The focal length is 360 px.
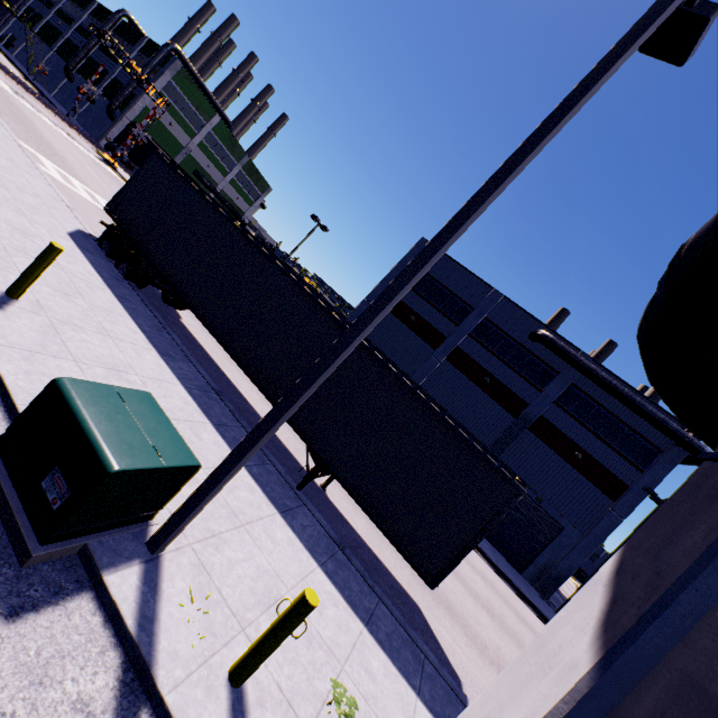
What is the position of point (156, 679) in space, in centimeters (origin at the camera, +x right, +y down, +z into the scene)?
(-183, 290, 325)

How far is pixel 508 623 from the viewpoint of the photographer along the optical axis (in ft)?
46.3

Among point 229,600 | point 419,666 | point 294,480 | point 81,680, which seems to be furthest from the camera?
point 294,480

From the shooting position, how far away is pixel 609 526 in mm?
23781

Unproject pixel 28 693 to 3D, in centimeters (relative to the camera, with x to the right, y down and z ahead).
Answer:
(-247, 250, 268)

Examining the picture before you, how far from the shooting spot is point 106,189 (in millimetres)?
24359

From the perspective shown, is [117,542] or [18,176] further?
[18,176]

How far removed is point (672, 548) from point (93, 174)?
34.2 metres

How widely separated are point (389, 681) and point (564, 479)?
2436 centimetres

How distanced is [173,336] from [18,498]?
757cm

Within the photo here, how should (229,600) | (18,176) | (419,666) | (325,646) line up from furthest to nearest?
(18,176) > (419,666) > (325,646) > (229,600)

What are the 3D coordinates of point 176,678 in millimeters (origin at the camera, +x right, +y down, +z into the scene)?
(-1715, 3002, 3377)

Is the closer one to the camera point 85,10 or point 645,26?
point 645,26

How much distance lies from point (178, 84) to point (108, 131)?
1133cm

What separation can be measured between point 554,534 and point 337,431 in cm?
2409

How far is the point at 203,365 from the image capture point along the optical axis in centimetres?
1143

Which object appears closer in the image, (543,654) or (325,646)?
(543,654)

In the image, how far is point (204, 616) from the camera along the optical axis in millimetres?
4105

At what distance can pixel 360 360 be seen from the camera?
28.7 feet

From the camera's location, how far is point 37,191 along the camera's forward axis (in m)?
11.9

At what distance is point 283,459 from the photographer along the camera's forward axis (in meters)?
10.2

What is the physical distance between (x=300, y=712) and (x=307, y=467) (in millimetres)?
4758

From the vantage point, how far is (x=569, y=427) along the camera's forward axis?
85.0 ft
